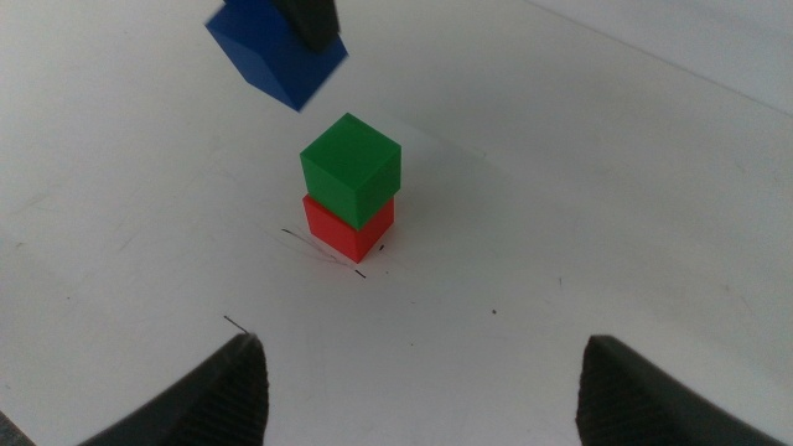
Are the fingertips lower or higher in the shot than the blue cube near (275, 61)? lower
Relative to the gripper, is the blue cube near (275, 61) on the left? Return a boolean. true
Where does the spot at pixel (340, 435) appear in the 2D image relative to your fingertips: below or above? below
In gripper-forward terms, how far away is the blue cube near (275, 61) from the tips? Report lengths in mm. 197mm
